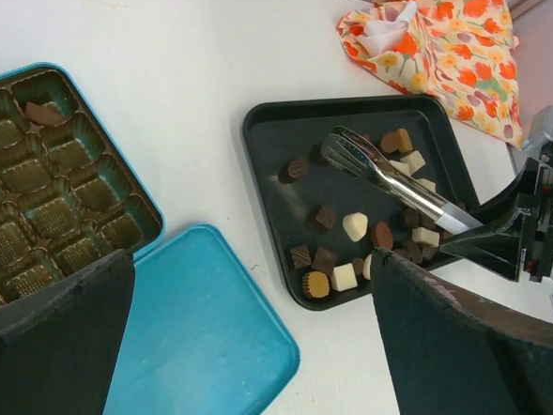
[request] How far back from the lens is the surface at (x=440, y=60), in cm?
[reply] 66.1
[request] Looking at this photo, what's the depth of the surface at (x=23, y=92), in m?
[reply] 0.331
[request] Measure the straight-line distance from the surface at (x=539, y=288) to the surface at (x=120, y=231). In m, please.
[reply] 0.630
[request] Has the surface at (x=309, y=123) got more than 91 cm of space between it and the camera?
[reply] No.
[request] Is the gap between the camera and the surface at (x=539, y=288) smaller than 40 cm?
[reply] No.
